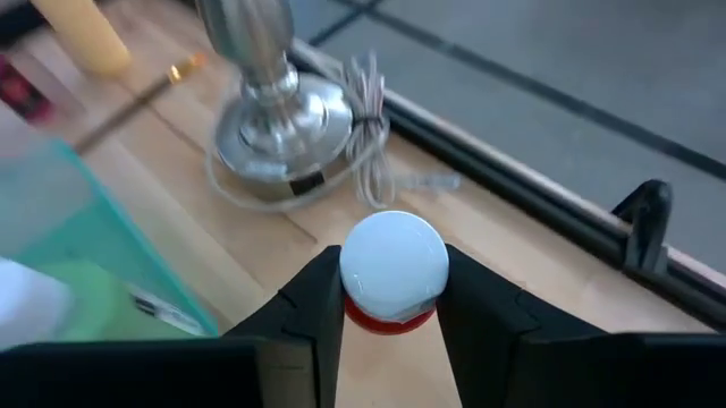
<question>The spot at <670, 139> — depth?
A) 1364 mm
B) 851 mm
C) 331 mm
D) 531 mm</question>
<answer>A)</answer>
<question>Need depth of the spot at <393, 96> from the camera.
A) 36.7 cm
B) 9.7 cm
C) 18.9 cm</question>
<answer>A)</answer>
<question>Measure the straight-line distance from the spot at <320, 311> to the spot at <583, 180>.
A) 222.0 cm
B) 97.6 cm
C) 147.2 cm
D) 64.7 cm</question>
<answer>C)</answer>
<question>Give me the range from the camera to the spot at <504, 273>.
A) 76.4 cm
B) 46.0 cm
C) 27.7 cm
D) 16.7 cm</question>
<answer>C)</answer>
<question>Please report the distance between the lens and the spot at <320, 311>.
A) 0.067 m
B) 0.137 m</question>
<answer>A)</answer>
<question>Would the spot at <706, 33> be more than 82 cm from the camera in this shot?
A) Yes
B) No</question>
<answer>A)</answer>
